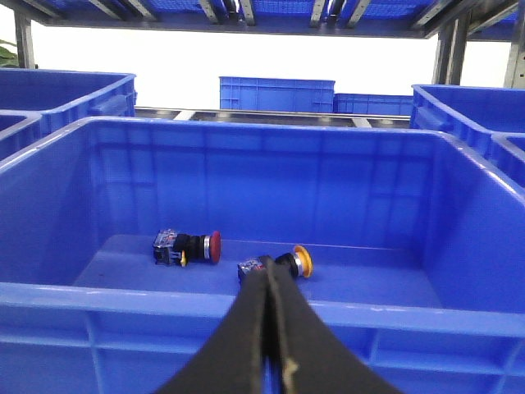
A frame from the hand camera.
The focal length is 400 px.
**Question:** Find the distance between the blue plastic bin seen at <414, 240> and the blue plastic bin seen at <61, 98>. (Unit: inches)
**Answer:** 27.5

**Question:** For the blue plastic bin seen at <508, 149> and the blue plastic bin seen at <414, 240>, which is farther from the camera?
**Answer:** blue plastic bin seen at <414, 240>

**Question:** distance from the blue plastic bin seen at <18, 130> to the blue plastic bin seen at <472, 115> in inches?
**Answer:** 29.9

